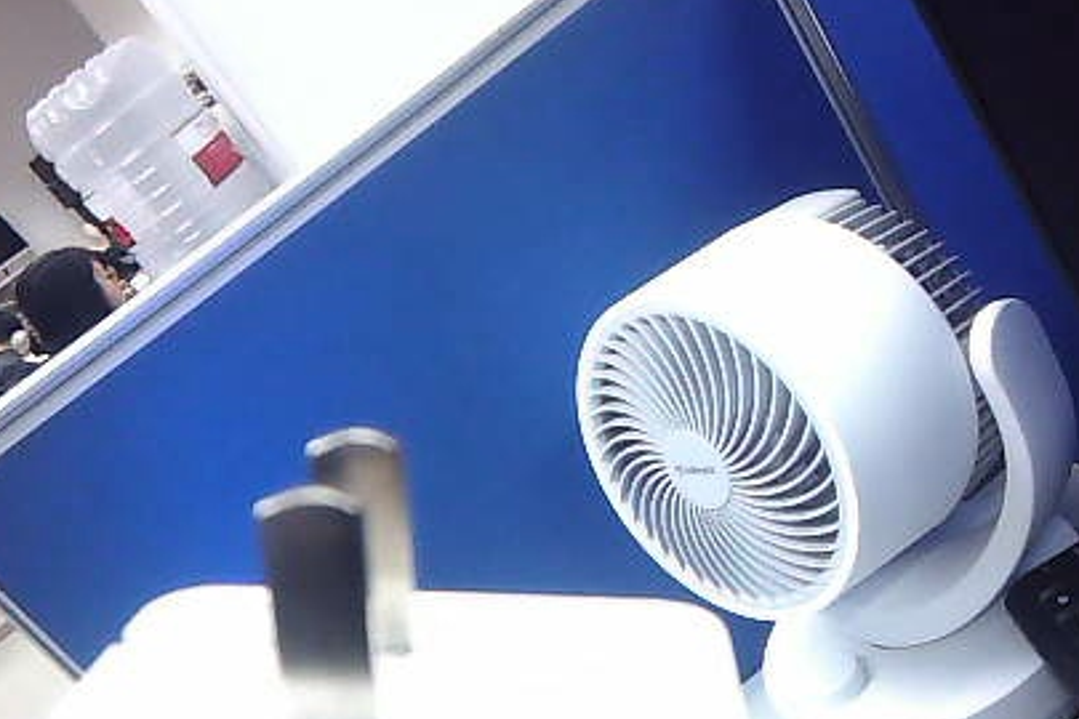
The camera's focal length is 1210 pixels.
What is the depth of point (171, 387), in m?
0.662
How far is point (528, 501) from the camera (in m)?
0.747
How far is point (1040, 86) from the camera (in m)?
0.343
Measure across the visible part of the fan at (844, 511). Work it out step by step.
Physical size ~ 20.3 cm
Opposite edges: (710, 598), (1058, 375)
Apparent size = sqrt((1058 - 710)**2 + (598 - 375)**2) = 413 px
